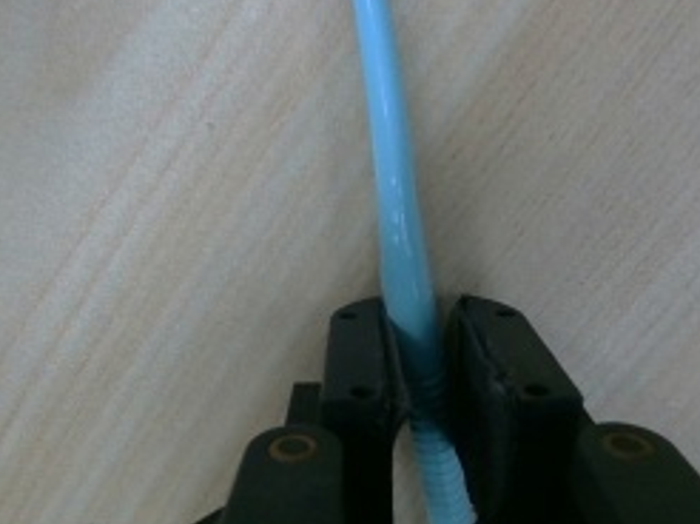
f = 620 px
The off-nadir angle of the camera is 13 degrees.
